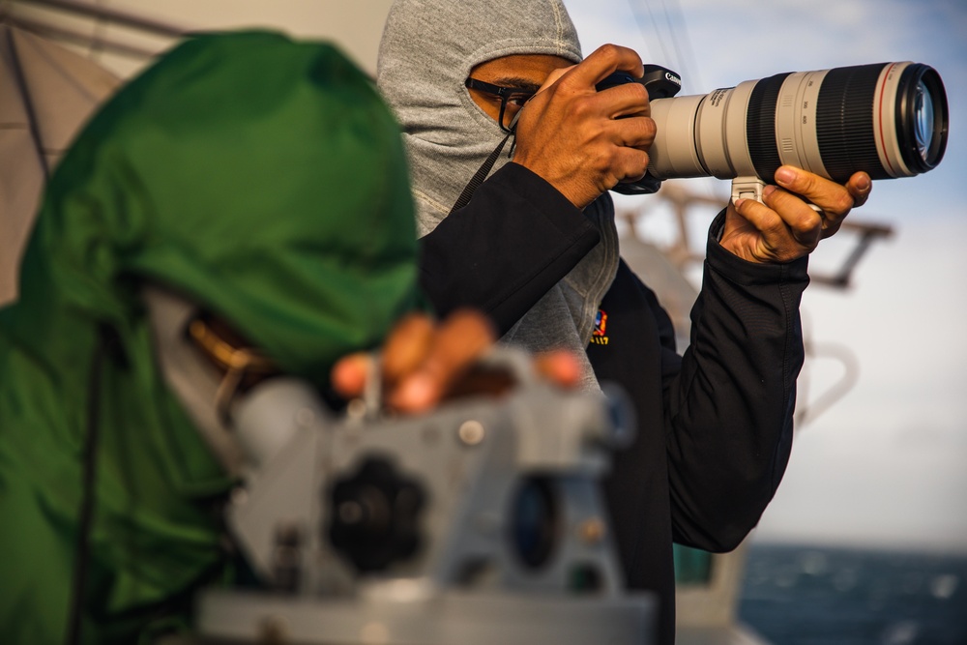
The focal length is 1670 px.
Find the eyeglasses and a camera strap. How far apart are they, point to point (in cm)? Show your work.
Eyeglasses: at (506, 100), depth ≈ 141.7 cm
Camera strap: at (484, 168), depth ≈ 141.0 cm
Gap across the image ≈ 6.2 cm
Depth gap = 141.7 - 141.0 = 0.7 cm
Distance = √(gap across the image² + depth gap²) = √(6.2² + 0.7²) = 6.2 cm
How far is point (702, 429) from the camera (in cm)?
140.4
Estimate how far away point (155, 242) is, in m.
0.896
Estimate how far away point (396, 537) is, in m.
0.834
